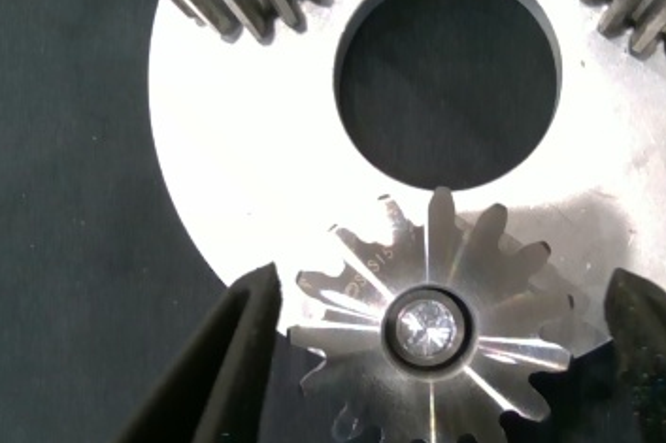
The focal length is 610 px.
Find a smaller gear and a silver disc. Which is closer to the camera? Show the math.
Smaller gear: at (436, 313), depth ≈ 10.5 cm
Silver disc: at (621, 191), depth ≈ 13.3 cm
Compare the depths: 10.5 < 13.3
Answer: smaller gear
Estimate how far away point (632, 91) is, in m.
0.13
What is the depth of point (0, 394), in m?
0.16
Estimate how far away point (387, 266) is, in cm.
10.6
